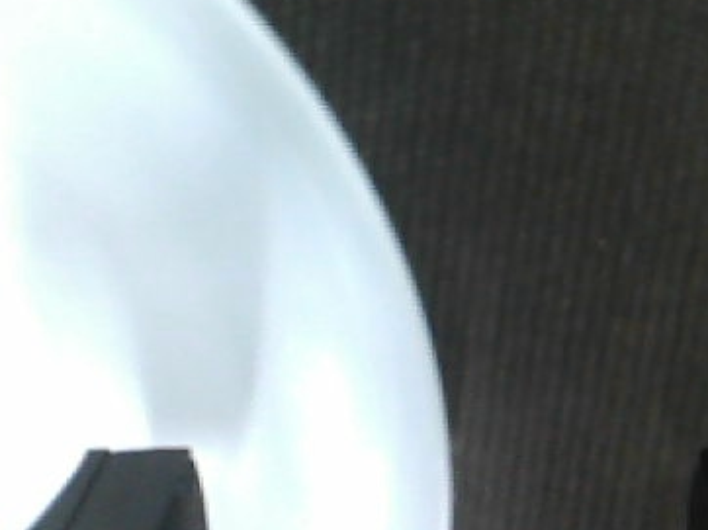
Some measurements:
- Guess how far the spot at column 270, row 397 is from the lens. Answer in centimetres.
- Approx. 12.8 cm.
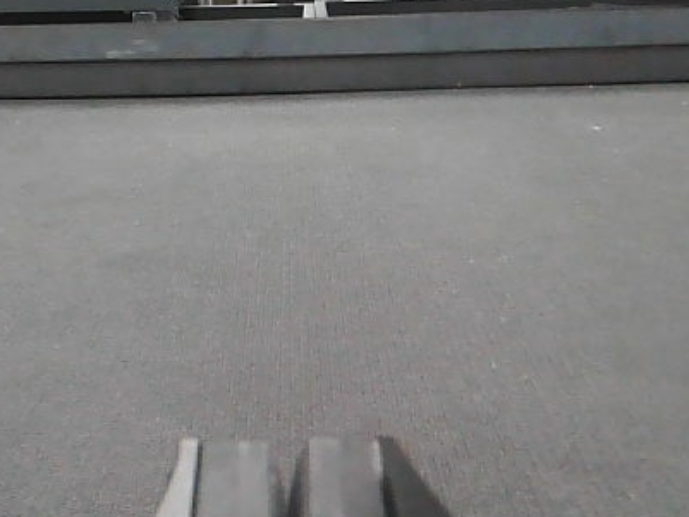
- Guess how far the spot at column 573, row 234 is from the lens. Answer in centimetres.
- Approx. 57.9 cm.
